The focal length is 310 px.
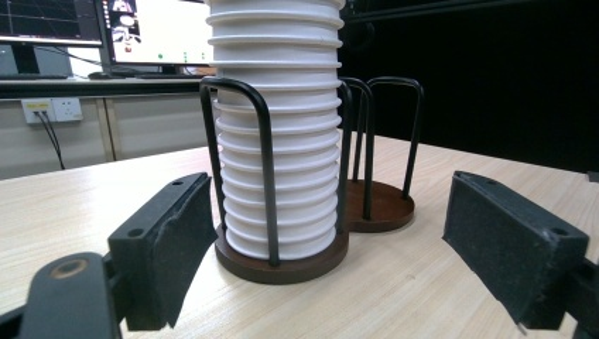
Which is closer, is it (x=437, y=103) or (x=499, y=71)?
(x=499, y=71)

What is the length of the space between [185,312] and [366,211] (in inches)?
6.36

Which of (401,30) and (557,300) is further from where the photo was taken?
(401,30)

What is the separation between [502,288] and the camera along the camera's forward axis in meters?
0.074

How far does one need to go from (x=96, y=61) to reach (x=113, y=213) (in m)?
1.635

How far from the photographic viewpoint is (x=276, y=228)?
0.636 ft

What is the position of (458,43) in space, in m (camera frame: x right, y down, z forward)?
(0.586, -0.470, 1.127)

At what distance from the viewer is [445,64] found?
1187mm

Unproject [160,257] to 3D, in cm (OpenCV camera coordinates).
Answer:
(-3.0, 1.9, 6.7)

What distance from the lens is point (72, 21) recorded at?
1.419 metres

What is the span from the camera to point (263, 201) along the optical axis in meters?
0.197

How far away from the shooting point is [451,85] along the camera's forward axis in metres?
1.187

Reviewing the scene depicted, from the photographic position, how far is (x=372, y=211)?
28.7 cm

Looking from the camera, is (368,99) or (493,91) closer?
(368,99)

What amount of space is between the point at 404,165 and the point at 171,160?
0.362m

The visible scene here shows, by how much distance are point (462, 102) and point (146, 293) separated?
1.310 metres

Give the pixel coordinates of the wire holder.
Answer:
(281, 271)

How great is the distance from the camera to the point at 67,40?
1426 millimetres
